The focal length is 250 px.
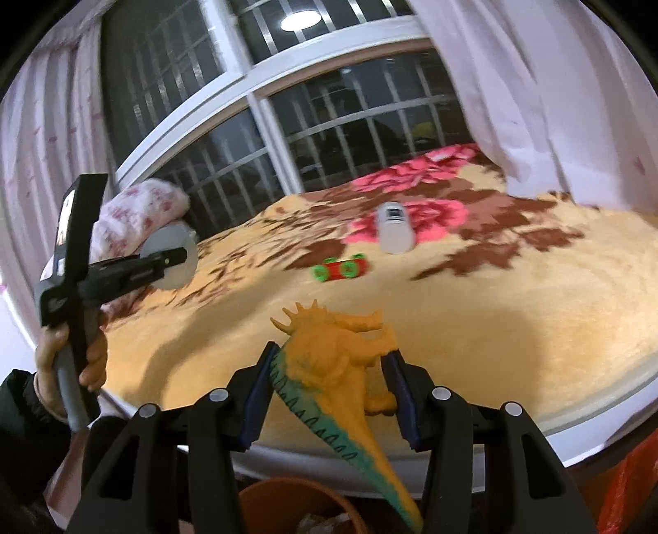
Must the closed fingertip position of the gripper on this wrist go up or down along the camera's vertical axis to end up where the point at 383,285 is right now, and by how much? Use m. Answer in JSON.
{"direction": "up", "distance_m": 0.035}

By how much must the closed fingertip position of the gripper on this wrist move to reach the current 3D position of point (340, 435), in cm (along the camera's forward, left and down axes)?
(-5.4, -0.2, 1.5)

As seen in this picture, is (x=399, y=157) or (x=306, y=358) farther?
(x=399, y=157)

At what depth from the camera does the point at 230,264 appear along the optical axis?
0.497 m

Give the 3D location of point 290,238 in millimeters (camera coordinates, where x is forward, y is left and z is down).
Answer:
(504, 83, -93)

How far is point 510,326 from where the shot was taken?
126mm

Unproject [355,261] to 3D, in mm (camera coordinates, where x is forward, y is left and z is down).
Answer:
(290, -27, -27)

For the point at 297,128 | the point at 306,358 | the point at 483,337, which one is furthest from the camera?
the point at 297,128

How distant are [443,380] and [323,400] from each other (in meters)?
0.077

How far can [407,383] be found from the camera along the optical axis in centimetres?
8.4

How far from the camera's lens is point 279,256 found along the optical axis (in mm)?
450

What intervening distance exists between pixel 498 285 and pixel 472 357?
0.070 meters

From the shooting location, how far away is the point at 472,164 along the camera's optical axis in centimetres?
52.1

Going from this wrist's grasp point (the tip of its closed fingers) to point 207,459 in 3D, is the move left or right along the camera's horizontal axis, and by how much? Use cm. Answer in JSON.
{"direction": "left", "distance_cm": 3.3}

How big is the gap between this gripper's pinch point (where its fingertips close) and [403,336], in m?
0.056

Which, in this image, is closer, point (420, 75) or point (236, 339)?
point (236, 339)

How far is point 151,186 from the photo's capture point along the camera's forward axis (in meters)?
0.696

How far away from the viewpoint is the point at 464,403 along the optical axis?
0.225 feet

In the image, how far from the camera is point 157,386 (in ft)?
0.708

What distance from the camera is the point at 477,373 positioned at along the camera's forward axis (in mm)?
115

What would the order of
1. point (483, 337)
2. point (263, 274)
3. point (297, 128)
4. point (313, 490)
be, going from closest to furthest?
point (483, 337) < point (313, 490) < point (263, 274) < point (297, 128)

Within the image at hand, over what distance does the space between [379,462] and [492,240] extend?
272 mm

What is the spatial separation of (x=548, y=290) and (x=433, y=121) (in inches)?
30.73

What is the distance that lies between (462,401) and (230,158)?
106.3 cm

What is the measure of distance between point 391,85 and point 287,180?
0.483 meters

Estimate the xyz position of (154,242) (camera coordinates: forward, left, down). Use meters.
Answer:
(0.207, 0.179, -0.042)

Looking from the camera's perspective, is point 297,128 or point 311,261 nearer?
point 311,261
